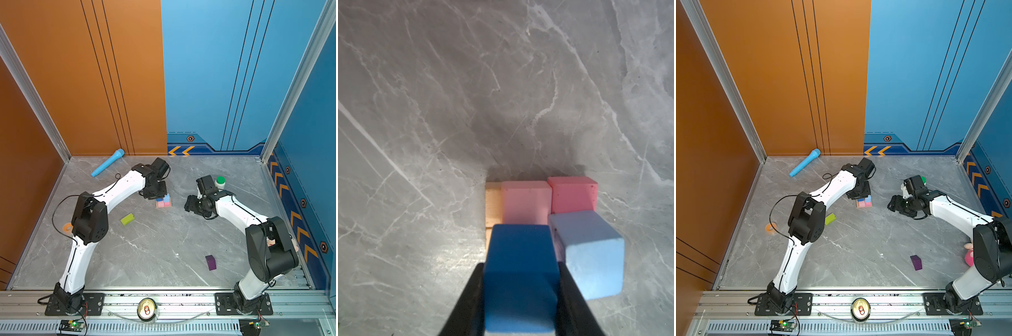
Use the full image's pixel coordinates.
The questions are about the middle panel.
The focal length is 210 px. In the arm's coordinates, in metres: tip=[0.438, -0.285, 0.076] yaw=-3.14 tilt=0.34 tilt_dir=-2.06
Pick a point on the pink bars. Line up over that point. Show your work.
Pink bars: at (525, 201)
Spot straight below the gripper: (519, 276)
Error right in the picture ≈ 0.009 m
Error up in the picture ≈ 0.022 m
Picture right, in the arm's axes = (cos(yaw), sin(yaw)) = (cos(-3.14), sin(-3.14)) = (-1.000, -0.002)
Picture up, in the arm's axes = (-sin(yaw), cos(yaw)) = (0.002, -1.000)
Move = error right * picture right + error up * picture up = 0.009 * (-1.000, -0.002) + 0.022 * (0.002, -1.000) = (-0.009, -0.022) m
Goal = tip + move = (0.438, -0.285) + (-0.009, -0.022) = (0.429, -0.307) m
Length of the move = sqrt((-0.009)^2 + (-0.022)^2) = 0.024 m
Lined up before moving (within 0.02 m)? 0.024 >= 0.02, so no
